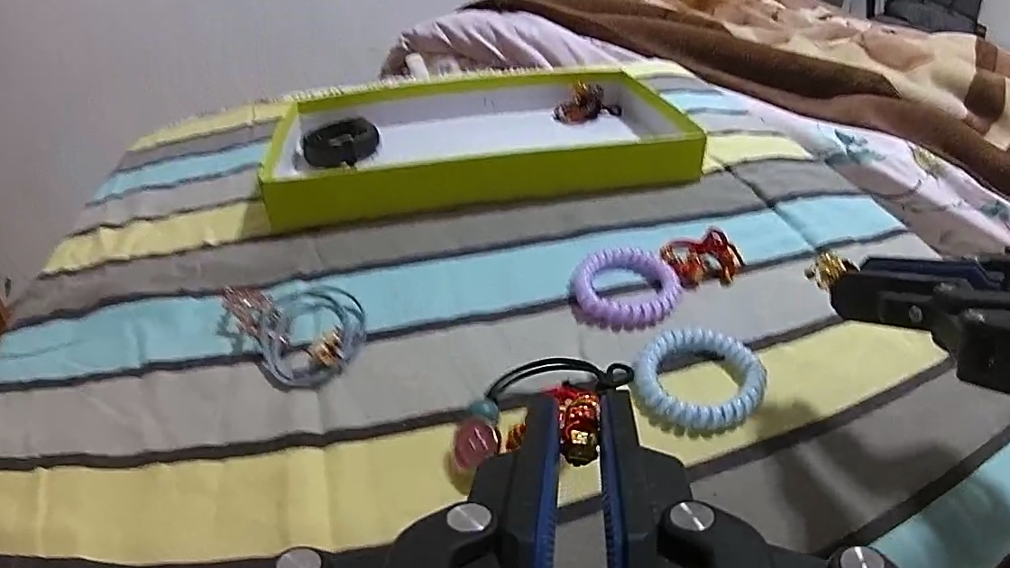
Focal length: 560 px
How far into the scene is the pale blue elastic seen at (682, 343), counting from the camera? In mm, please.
It's roughly 233 millimeters from the lens.
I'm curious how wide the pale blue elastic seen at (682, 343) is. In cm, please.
Around 5.3 centimeters, I'd say.
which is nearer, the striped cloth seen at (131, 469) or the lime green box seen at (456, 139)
The striped cloth sits closer.
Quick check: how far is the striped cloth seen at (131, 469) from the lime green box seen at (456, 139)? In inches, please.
They're about 12.3 inches apart.
